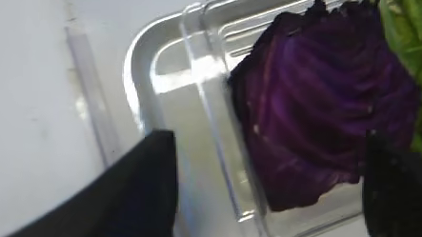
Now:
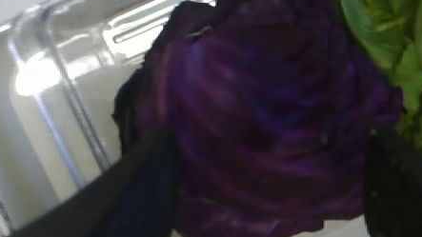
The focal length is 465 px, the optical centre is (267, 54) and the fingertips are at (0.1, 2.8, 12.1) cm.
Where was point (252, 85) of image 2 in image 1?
[325, 69]
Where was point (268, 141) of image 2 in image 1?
[332, 107]
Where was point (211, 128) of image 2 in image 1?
[295, 95]
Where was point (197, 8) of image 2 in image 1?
[292, 16]
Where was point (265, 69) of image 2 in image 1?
[334, 59]
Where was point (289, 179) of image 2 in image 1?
[342, 137]
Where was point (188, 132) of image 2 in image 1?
[278, 96]
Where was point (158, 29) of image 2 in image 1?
[259, 32]
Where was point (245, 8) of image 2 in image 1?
[324, 18]
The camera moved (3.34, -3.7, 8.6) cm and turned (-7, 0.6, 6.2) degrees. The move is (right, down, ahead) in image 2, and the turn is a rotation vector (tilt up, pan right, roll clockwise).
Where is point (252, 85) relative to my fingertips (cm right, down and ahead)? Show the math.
In image 1: (325, 69)
Lens distortion: small
Without the rotation = (325, 69) rotated by (7, -0.6, -6.2) degrees = (319, 6)
Parallax in y = 6 - 85 = -79 px
Pixels from centre = 6 - 54 = -48 px
Depth = (focal length * move down - pixels from centre * move ahead) / parallax = (465 * (-3.7) - (-48) * 8.6) / (-79) = (-1720.5 - (-412.8)) / (-79) = -1307.7 / (-79) = 16.6 cm
Right of the camera = (x - centre x) * depth / focal length = (252 - 267) * 16.6 / 465 = -0.5 cm
Down from the camera = (y - centre y) * depth / focal length = (85 - 54) * 16.6 / 465 = 1.1 cm
From the fingertips = (right, down, depth) - fingertips = (-0.5, 1.1, 16.6) - (0.1, 2.8, 12.1) = (-0.6, -1.7, 4.5) cm
Between the fingers? no
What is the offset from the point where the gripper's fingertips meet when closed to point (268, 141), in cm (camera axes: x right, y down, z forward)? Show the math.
In image 1: (332, 107)
Lens distortion: small
Without the rotation = (332, 107) rotated by (7, -0.6, -6.2) degrees = (329, 43)
Parallax in y = 43 - 141 = -98 px
Pixels from centre = 43 - 54 = -11 px
Depth = (focal length * move down - pixels from centre * move ahead) / parallax = (465 * (-3.7) - (-11) * 8.6) / (-98) = (-1720.5 - (-94.6)) / (-98) = -1625.9 / (-98) = 16.6 cm
Right of the camera = (x - centre x) * depth / focal length = (268 - 267) * 16.6 / 465 = 0.0 cm
Down from the camera = (y - centre y) * depth / focal length = (141 - 54) * 16.6 / 465 = 3.1 cm
From the fingertips = (right, down, depth) - fingertips = (0.0, 3.1, 16.6) - (0.1, 2.8, 12.1) = (-0.1, 0.3, 4.5) cm
Between the fingers? no
